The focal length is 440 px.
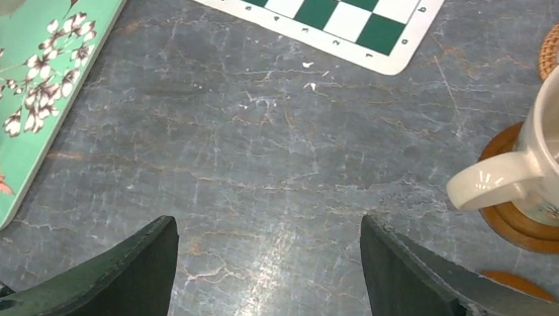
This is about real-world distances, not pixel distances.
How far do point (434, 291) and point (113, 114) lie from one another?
1.562 ft

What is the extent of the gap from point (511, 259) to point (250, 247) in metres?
0.222

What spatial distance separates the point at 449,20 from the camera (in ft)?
1.362

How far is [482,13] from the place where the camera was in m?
0.408

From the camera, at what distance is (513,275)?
0.338 meters

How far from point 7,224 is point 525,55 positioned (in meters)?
0.568

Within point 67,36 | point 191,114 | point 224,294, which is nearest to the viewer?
point 224,294

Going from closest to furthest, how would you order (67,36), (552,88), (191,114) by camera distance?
(552,88) < (191,114) < (67,36)

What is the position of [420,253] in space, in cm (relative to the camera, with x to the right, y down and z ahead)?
(3.4, 2.4, 10.6)

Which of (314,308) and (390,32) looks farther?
(390,32)

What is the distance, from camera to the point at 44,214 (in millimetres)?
488

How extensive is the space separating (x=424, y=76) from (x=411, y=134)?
0.058 metres

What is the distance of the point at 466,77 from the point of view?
39.6cm

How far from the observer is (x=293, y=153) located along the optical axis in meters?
0.423

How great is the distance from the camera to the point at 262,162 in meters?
0.429

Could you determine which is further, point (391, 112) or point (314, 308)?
point (391, 112)

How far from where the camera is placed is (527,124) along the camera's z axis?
251 mm

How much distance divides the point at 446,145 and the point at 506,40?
11.1 cm

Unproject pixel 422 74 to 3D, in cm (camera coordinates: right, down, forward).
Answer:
(13.2, -7.7, 40.8)

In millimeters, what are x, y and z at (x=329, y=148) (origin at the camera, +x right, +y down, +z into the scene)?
(47, -8, 414)

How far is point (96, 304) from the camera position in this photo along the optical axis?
0.260 feet

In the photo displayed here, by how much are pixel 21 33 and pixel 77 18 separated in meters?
0.089

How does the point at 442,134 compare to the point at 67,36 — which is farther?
the point at 67,36
